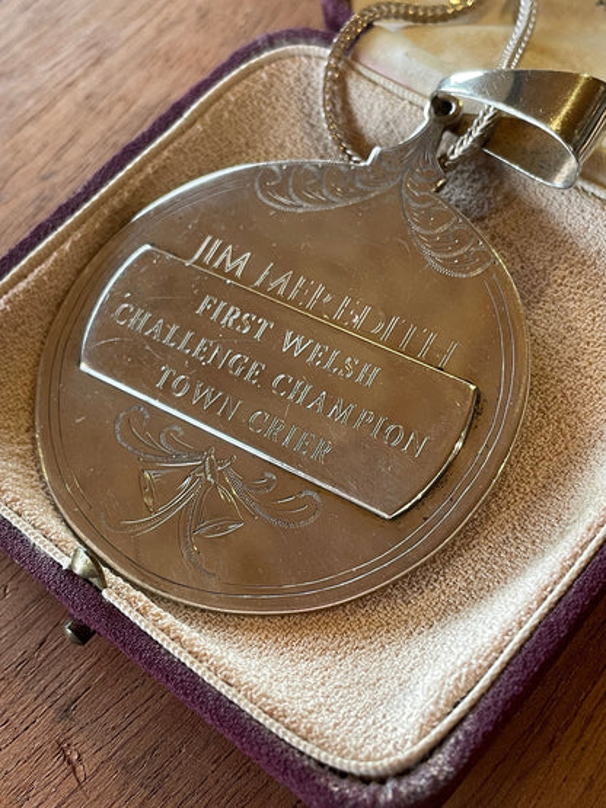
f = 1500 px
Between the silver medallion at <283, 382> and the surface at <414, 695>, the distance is 33 mm.
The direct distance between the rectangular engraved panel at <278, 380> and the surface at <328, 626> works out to 24 mm.
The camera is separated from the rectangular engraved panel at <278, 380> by 144 mm.
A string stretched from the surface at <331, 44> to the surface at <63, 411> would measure 50 mm.
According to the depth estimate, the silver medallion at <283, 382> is 144 mm from the camera.
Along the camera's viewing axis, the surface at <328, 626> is 136 mm out.
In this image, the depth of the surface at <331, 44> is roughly 161 mm.
